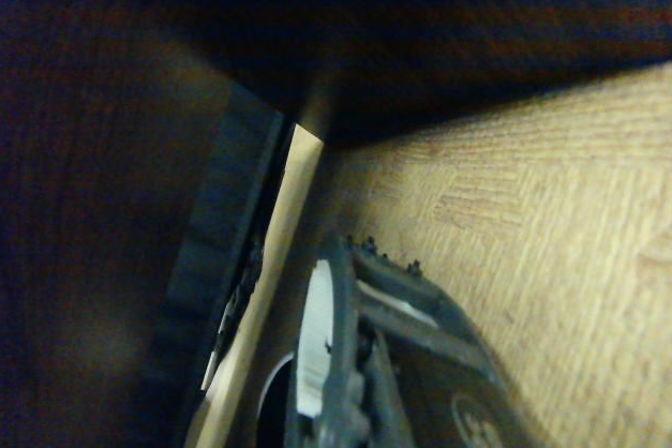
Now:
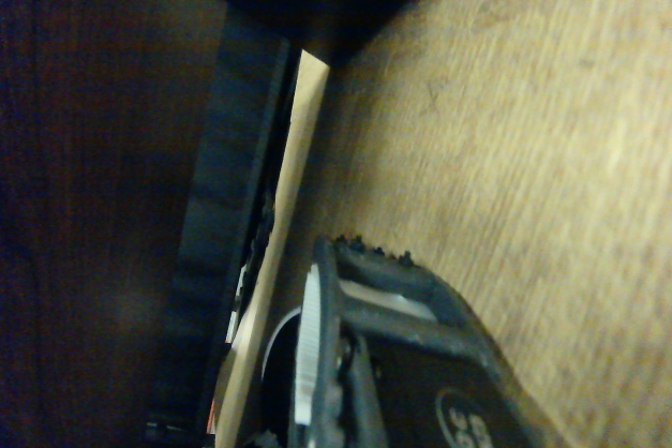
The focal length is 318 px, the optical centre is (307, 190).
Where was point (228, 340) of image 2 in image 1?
[203, 387]
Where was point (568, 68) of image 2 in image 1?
[492, 308]
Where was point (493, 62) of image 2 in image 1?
[446, 259]
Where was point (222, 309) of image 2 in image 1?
[200, 354]
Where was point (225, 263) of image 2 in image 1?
[208, 307]
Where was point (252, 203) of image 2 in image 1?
[240, 246]
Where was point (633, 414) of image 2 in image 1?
on the gripper
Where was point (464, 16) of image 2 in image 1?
[430, 194]
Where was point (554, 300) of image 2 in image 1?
on the gripper
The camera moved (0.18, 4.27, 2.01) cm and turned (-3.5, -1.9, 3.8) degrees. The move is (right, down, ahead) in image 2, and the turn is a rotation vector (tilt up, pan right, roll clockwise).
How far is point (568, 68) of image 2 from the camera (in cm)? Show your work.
In image 1: (492, 308)
Lens distortion: small
Without the rotation = (492, 308) rotated by (3.5, 1.9, -3.8) degrees = (509, 276)
Disparity in y = 276 - 68 = 208 px
Pixels from centre = 276 - 190 = 86 px
Depth = (focal length * move down - pixels from centre * move ahead) / disparity = (318 * 4.27 - 86 * 2.01) / 208 = (1357.86 - 172.86) / 208 = 1185 / 208 = 5.7 cm
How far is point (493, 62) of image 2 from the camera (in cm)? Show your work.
In image 1: (446, 259)
Lens distortion: small
Without the rotation = (446, 259) rotated by (3.5, 1.9, -3.8) degrees = (461, 230)
Disparity in y = 230 - 62 = 168 px
Pixels from centre = 230 - 190 = 40 px
Depth = (focal length * move down - pixels from centre * move ahead) / disparity = (318 * 4.27 - 40 * 2.01) / 168 = (1357.86 - 80.4) / 168 = 1277.46 / 168 = 7.6 cm
